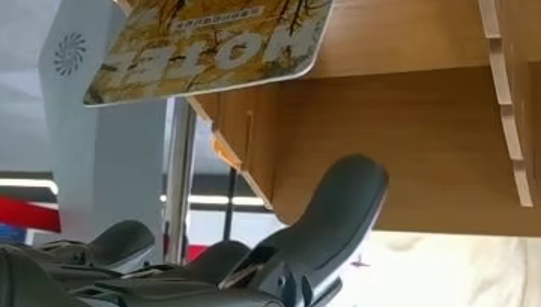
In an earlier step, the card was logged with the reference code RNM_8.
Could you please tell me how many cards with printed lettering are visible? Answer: One card
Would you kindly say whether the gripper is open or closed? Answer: The gripper appears to be open.
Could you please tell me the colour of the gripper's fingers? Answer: The gripper's fingers are dark grey.
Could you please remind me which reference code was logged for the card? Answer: The card was logged with the reference code RNM_8.
how far the surface at x=397, y=209 from the room key @ x=227, y=11
Answer in millimetres. Just the number. Answer: 130
Which one is closer up, the surface at x=21, y=234 or the surface at x=272, y=54? Answer: surface at x=272, y=54
Of the two, the room key @ x=227, y=11 and the surface at x=397, y=209, which one is farther back? Answer: surface at x=397, y=209
